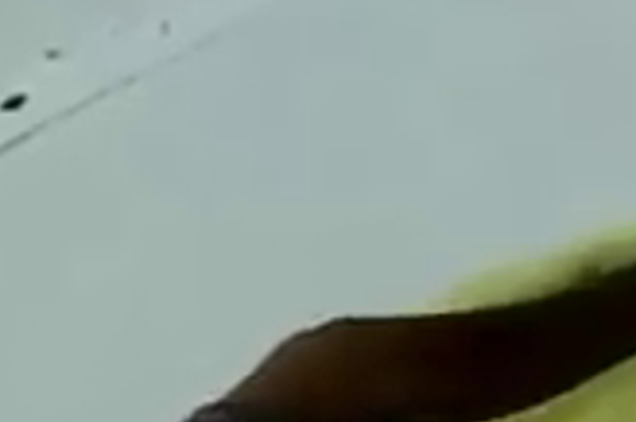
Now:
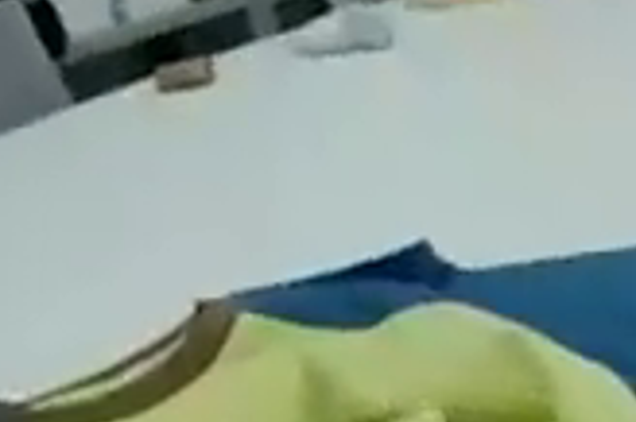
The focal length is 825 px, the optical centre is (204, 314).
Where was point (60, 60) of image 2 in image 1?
out of view
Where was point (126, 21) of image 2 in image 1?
out of view
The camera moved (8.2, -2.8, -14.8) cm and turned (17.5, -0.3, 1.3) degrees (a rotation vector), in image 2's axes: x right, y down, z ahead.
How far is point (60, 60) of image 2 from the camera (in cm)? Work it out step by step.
Same point in image 1: out of view, so can't triangulate
Estimated depth ≈ 213.1 cm
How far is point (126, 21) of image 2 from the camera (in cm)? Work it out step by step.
Same point in image 1: out of view, so can't triangulate
Estimated depth ≈ 231.8 cm
